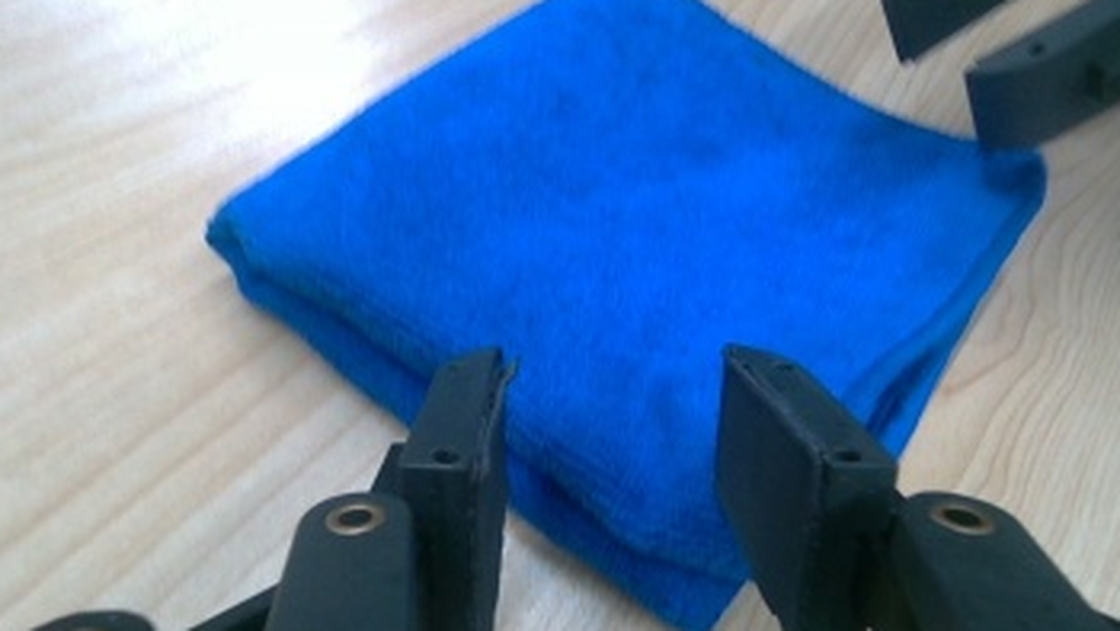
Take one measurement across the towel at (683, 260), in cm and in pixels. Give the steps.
Physical size ≈ 14.4 cm
Edge pixels: (435, 65), (908, 437)
Size in pixels = sqrt((908 - 435)^2 + (437 - 65)^2) = 602 px
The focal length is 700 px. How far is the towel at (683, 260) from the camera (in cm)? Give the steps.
Depth = focal length * physical size / size in pixels = 700 * 14.4 / 602 = 16.7 cm
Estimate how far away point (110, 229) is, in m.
0.175
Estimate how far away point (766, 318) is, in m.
0.157
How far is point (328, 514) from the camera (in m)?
0.071
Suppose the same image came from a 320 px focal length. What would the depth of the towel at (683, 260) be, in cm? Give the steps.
Depth = focal length * physical size / size in pixels = 320 * 14.4 / 602 = 7.7 cm
